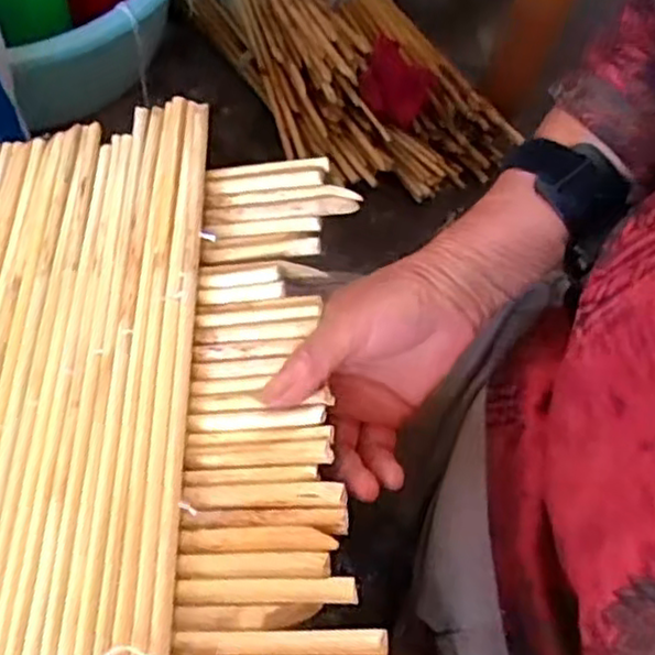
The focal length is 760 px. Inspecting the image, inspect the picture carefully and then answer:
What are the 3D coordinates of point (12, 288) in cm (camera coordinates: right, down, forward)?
(-17.5, -2.3, 41.6)

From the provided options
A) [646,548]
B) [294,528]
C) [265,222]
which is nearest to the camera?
[646,548]

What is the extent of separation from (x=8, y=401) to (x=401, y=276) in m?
0.21

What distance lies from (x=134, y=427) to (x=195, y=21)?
72.1 centimetres

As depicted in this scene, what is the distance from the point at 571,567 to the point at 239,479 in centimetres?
14.3

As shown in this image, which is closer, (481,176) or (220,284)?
(220,284)

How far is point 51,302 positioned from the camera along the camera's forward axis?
1.332 feet

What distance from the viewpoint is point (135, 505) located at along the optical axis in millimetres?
347

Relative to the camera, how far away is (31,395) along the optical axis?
1.247 ft

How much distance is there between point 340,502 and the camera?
0.34 metres

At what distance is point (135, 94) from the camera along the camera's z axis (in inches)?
33.90

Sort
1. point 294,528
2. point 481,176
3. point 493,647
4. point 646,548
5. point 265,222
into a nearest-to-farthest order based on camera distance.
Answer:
point 646,548 < point 294,528 < point 493,647 < point 265,222 < point 481,176

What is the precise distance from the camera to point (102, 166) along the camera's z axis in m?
0.44

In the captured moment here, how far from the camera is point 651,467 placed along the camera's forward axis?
11.02 inches

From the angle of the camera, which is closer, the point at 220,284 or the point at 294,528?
the point at 294,528

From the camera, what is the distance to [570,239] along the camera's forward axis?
380 mm

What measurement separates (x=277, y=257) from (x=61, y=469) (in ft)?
0.49

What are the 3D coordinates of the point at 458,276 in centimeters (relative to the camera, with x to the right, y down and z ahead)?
(6.4, -2.6, 37.0)

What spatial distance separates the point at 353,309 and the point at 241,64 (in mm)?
669

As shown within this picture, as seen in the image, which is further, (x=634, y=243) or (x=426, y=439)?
(x=426, y=439)

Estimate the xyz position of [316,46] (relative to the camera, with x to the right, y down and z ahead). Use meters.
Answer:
(-0.012, -0.316, 0.819)

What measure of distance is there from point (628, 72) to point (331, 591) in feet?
0.90

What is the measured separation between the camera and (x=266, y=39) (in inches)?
33.91
